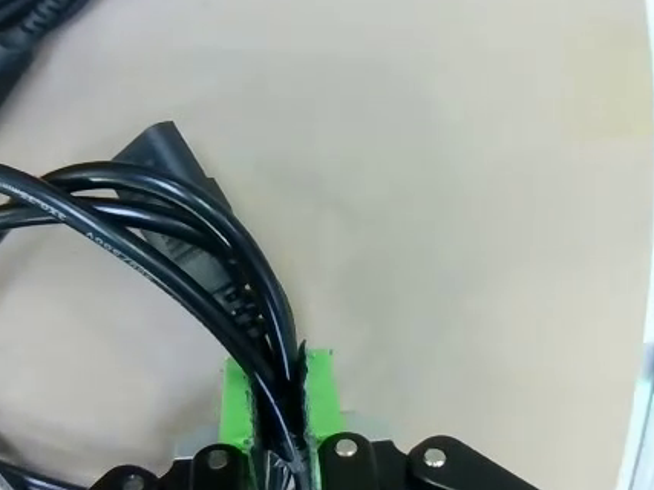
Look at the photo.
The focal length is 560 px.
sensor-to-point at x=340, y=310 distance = 18.9 centimeters.
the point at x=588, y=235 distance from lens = 19.3 centimeters.
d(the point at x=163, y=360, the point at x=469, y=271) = 11.2 centimeters.
